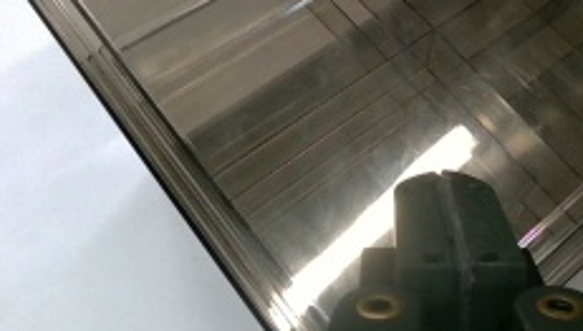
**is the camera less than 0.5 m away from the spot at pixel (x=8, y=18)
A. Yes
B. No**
A

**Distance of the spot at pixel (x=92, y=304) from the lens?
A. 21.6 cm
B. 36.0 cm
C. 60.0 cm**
A

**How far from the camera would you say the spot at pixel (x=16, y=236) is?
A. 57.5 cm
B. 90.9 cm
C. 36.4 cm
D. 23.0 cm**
D

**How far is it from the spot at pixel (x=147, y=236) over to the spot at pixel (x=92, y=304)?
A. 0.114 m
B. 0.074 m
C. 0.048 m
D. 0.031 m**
D

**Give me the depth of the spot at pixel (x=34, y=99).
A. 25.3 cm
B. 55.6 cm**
A

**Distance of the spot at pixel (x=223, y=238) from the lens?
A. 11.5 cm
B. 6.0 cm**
A

